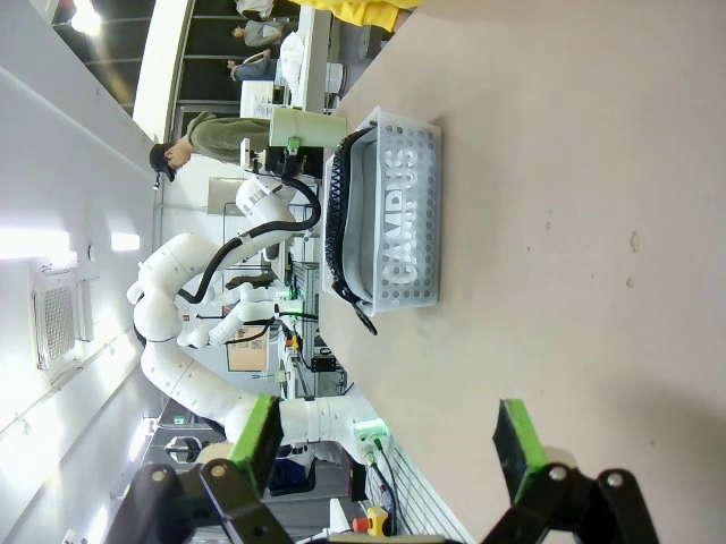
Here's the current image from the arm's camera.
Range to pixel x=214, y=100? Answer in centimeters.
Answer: 453.1
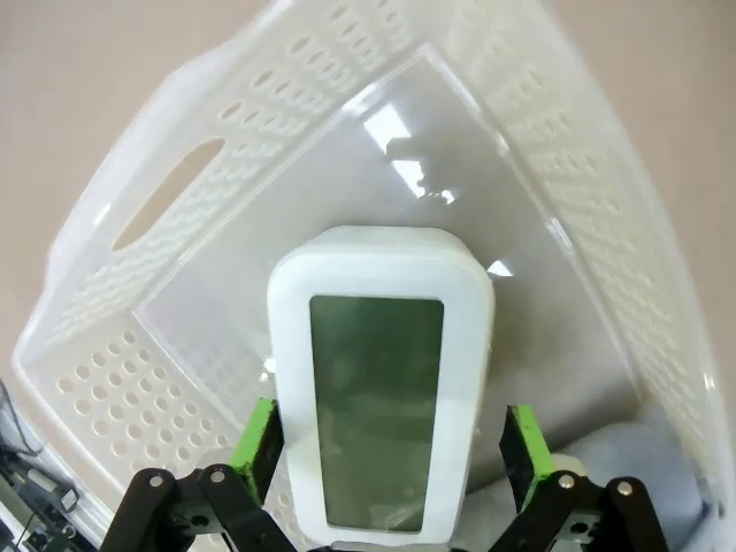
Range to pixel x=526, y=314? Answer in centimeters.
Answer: 16.8
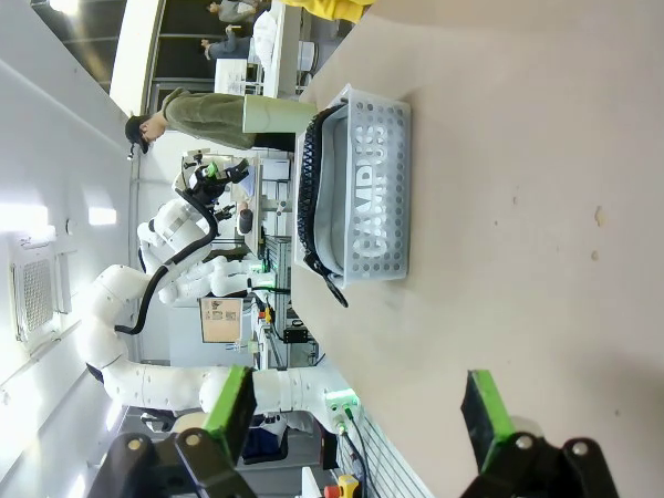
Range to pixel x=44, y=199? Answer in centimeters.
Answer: 245.7
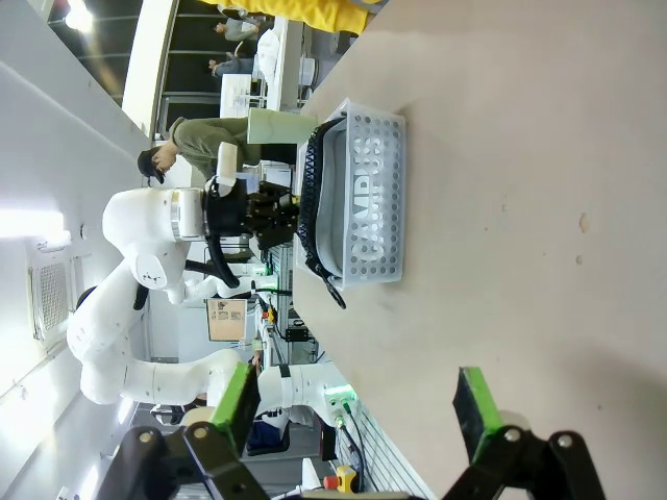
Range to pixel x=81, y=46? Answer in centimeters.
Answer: 344.8
